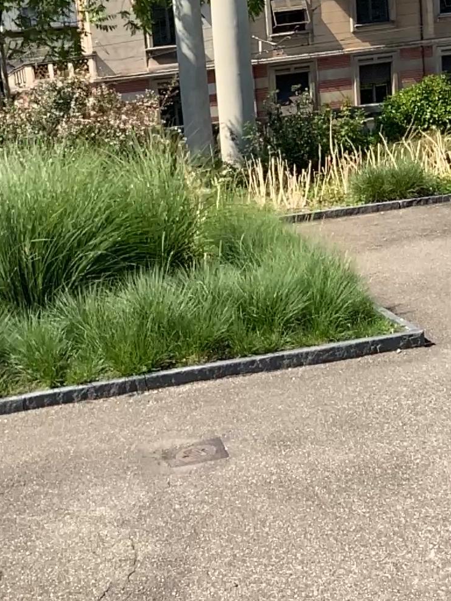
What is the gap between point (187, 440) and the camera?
14.5 feet

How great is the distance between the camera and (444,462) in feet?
12.5

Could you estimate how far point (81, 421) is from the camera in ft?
16.1

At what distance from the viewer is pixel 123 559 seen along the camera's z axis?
330cm

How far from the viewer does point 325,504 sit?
11.7 ft

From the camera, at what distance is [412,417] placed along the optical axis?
435cm

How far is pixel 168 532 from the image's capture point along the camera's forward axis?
347cm
